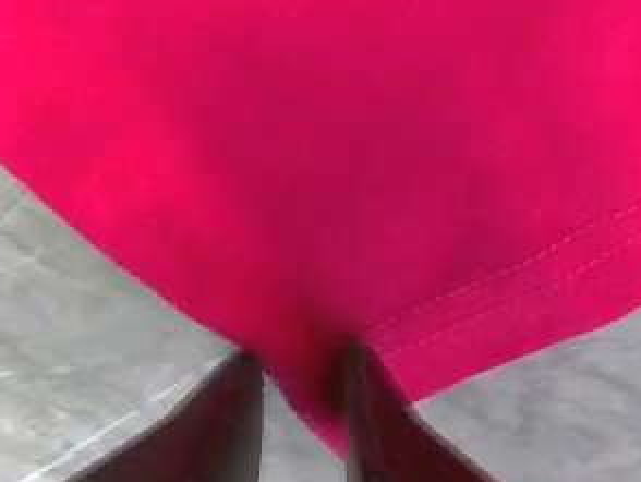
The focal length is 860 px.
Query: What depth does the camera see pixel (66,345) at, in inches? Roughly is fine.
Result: 6in from the camera.
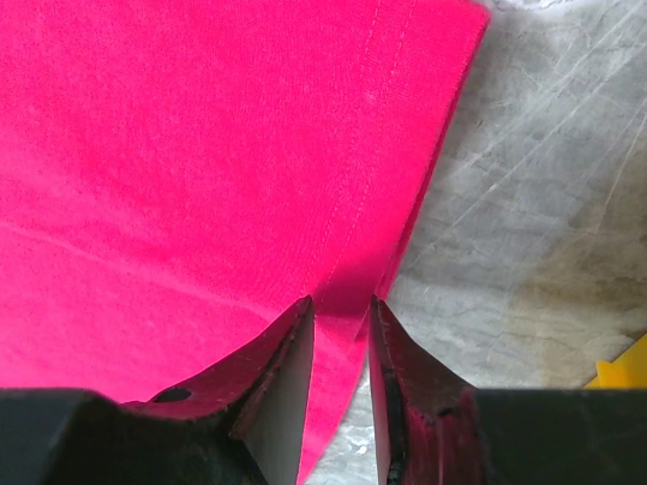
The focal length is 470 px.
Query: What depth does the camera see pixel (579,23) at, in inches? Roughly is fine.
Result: 4in from the camera.
